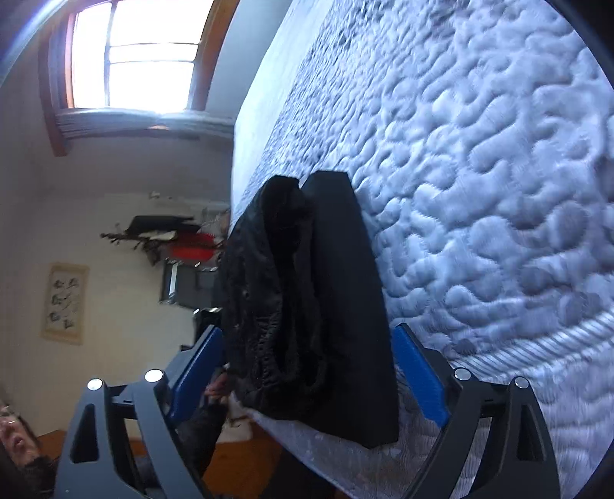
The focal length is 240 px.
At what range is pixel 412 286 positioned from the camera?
13.7cm

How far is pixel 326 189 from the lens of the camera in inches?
7.40

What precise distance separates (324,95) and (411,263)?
290 mm

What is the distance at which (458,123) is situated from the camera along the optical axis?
0.096m

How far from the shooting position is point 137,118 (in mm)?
1417

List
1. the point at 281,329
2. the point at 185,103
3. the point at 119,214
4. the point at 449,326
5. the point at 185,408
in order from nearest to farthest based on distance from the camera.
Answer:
the point at 185,408 → the point at 449,326 → the point at 281,329 → the point at 185,103 → the point at 119,214

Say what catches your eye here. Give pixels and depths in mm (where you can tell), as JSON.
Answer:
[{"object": "pants", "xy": [337, 307], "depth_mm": 162}, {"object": "wooden floor", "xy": [245, 464]}, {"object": "striped quilted bedspread", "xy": [480, 192], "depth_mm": 90}]

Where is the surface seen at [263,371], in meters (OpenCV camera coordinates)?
(-0.033, 0.085, 0.163)

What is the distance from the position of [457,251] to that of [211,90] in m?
2.235

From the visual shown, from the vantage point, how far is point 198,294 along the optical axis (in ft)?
6.830

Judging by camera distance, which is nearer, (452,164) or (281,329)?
(452,164)

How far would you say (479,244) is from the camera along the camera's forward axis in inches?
3.65

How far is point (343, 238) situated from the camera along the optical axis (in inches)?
6.71

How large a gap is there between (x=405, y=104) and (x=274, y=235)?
14.6 centimetres

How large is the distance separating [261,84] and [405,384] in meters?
1.203

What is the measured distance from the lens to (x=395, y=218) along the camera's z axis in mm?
151

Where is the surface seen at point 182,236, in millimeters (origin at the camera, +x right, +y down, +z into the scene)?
(-1320, -250, 2226)

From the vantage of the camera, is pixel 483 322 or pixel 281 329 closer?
pixel 483 322
